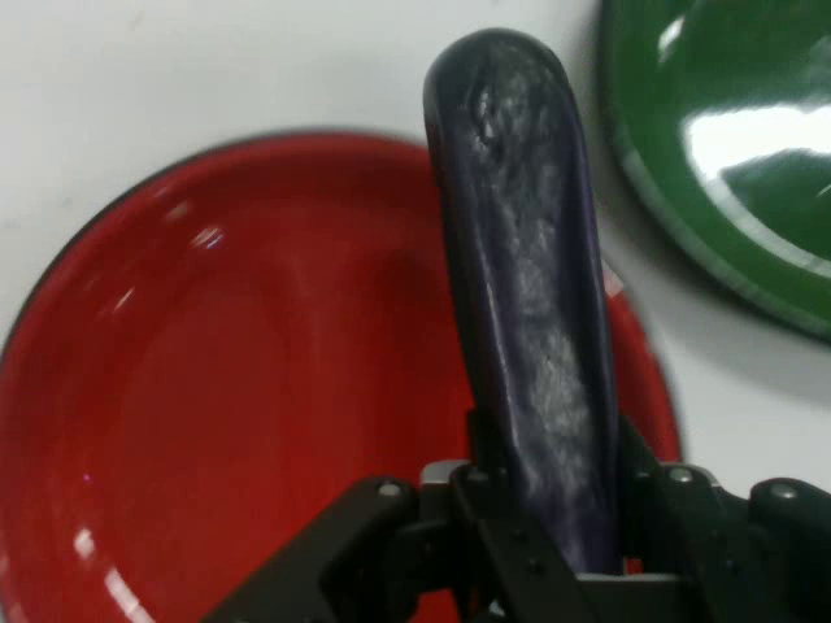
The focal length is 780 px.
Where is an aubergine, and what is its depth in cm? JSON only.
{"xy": [526, 297], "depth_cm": 16.1}
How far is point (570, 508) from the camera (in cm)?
15.4
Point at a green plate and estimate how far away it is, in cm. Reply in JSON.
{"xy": [727, 156], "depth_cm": 29.9}
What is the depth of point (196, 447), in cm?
30.4
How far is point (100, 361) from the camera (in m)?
0.305
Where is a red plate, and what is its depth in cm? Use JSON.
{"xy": [234, 390], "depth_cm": 30.6}
